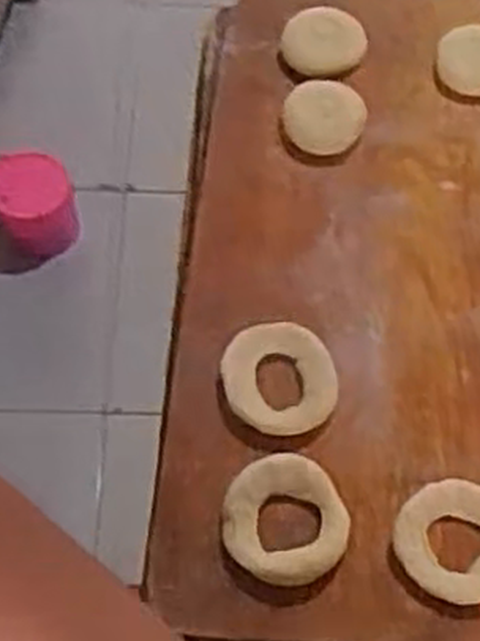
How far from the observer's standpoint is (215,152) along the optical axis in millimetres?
670

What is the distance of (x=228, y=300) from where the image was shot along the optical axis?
612 millimetres

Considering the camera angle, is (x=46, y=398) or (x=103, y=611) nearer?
(x=103, y=611)

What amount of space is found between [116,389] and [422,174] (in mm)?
1072

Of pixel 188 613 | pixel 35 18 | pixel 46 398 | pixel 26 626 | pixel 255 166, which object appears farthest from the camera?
pixel 35 18

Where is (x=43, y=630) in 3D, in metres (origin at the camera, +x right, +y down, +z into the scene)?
(-0.086, 0.135, 0.460)

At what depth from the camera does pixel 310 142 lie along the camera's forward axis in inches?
25.48

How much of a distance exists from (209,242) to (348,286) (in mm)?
89

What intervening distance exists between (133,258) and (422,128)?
3.603 ft

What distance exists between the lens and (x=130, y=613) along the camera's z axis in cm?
46.1

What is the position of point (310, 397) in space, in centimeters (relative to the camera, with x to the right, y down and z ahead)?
(3.8, 4.1, 57.2)

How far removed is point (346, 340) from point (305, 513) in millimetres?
106

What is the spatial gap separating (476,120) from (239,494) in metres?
0.272

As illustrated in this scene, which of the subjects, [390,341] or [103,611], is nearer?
[103,611]

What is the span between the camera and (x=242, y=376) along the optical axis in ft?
1.891

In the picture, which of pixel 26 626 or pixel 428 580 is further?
pixel 428 580

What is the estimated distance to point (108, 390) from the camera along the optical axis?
1.642m

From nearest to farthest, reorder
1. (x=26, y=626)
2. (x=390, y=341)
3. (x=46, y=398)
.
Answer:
1. (x=26, y=626)
2. (x=390, y=341)
3. (x=46, y=398)

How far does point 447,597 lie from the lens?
0.522m

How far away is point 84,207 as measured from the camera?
1759 millimetres

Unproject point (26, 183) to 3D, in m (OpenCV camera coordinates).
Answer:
(-0.325, -0.206, 1.693)

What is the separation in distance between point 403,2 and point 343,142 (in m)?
0.122

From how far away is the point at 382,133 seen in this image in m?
0.641
